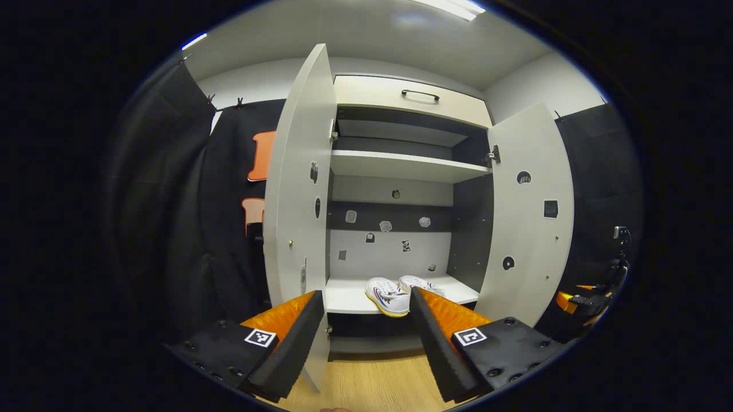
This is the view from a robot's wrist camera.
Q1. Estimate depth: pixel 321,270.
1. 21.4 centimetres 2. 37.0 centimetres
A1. 2

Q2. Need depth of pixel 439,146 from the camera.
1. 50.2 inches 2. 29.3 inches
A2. 2

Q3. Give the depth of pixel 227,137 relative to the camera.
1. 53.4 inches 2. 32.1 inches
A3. 2

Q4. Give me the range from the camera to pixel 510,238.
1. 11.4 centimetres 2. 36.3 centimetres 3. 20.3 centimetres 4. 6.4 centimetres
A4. 2

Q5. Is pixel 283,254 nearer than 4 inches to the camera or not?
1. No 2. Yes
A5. 1

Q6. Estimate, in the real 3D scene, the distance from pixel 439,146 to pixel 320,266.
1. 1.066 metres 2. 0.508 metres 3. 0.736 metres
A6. 3

